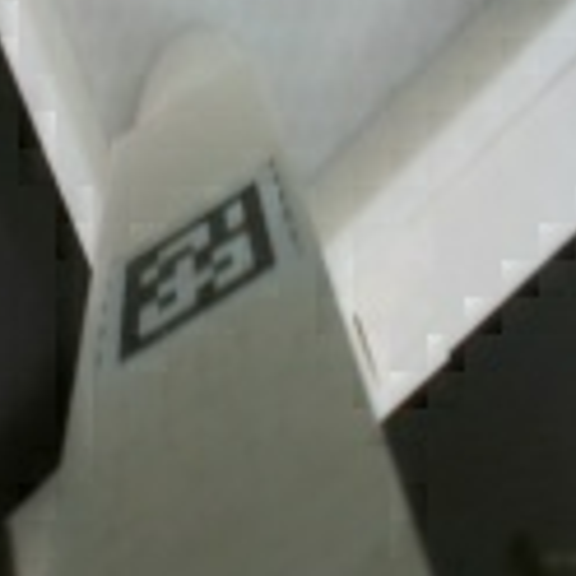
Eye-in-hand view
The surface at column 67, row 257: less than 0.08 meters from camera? No.
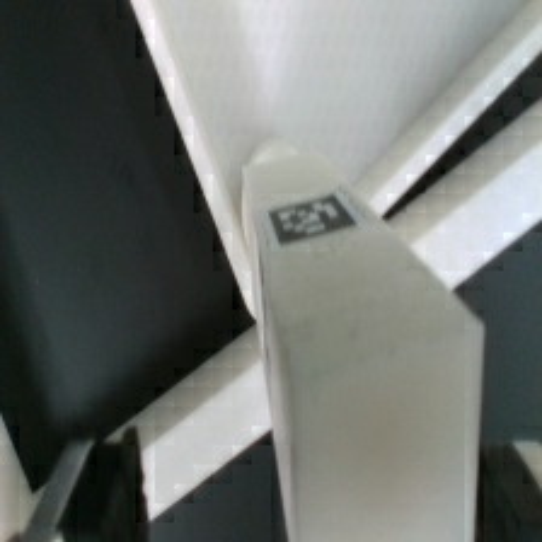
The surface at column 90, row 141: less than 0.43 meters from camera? Yes.
